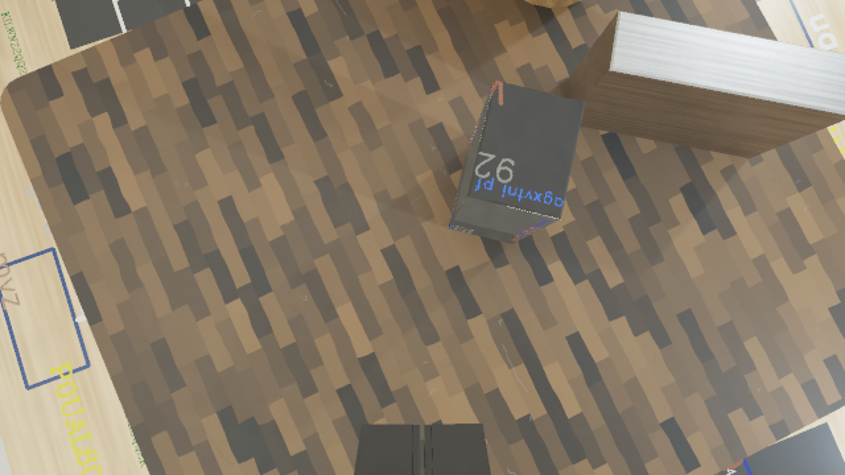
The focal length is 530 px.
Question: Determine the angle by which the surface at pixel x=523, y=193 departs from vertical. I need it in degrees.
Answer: Approximately 90°

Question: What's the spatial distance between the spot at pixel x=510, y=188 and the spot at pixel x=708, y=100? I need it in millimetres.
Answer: Approximately 107 millimeters

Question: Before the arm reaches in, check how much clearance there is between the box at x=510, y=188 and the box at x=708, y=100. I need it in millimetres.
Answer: Approximately 28 millimeters

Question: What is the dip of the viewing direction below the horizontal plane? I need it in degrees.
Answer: Approximately 83°

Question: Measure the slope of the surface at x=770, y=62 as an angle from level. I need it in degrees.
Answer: Approximately 0°

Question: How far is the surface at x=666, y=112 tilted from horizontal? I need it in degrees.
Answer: Approximately 90°

